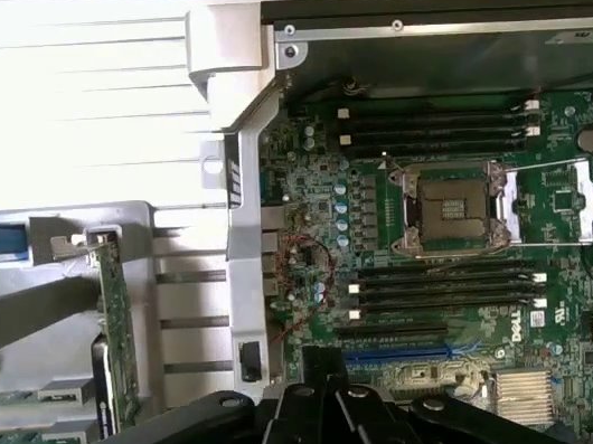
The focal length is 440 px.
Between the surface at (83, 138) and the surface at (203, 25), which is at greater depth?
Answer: The surface at (83, 138) is farther.
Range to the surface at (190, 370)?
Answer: Looks like 379mm.
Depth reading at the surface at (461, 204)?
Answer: About 363mm from the camera.
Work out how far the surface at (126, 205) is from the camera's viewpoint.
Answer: The camera is 371mm from the surface at (126, 205).
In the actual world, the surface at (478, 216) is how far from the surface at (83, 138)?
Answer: Around 339mm.
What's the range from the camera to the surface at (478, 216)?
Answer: Its depth is about 363mm.
